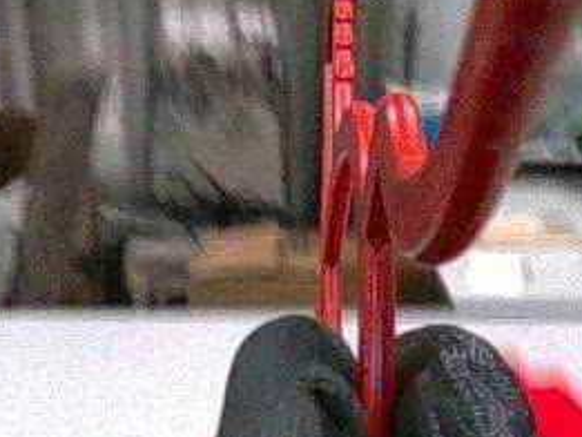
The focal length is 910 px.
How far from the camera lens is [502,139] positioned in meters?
0.058

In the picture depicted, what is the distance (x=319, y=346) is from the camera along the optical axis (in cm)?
8.4

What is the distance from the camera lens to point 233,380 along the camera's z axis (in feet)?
0.274

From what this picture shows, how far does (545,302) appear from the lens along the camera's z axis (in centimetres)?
87.3

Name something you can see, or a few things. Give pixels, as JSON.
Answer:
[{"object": "red hanger", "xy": [511, 23]}]

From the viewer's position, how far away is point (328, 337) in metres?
0.087

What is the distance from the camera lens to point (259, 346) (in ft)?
0.280

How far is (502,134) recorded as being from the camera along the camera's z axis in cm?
5.8

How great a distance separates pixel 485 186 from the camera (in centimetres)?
6.0
